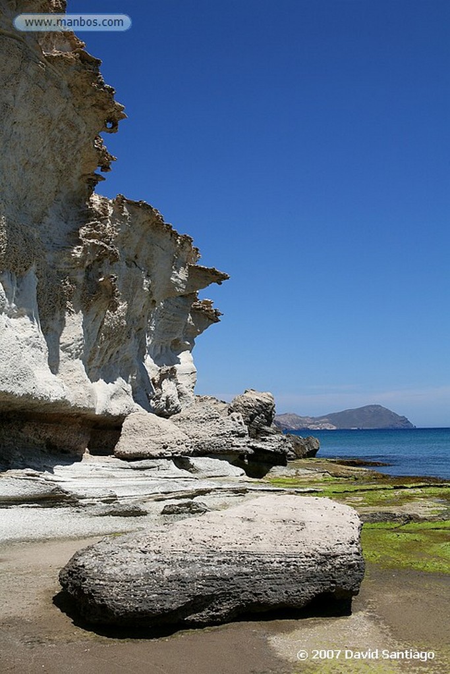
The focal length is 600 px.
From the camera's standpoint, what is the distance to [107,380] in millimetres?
18953

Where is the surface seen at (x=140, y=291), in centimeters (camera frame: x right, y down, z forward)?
(-305, -166, 2158)

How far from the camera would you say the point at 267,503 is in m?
8.36

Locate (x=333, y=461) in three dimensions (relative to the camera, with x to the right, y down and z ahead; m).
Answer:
(7.04, 8.08, 38.59)

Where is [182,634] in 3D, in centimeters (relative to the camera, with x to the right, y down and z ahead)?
(-42, 294, 588)

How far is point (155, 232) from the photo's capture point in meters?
22.6

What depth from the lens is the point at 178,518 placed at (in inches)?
450

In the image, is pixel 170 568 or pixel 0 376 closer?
pixel 170 568

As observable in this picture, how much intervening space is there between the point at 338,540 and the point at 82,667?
3143 millimetres

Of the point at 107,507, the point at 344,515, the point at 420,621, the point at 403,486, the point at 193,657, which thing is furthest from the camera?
the point at 403,486

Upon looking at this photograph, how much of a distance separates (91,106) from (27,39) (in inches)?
101

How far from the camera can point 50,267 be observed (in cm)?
1549

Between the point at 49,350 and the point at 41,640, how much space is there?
33.4 feet

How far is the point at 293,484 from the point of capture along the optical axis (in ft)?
64.2

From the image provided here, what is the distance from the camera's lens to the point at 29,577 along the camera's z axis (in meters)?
7.62

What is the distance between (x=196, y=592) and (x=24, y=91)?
1188 centimetres

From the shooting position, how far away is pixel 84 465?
14828 mm

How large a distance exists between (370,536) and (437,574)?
2.49 meters

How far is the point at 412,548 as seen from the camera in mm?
10047

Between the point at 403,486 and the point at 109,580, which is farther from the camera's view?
the point at 403,486

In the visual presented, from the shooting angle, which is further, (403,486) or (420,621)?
(403,486)

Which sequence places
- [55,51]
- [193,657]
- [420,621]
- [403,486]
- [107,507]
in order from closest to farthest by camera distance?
[193,657] → [420,621] → [107,507] → [55,51] → [403,486]

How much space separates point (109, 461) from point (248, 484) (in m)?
3.89
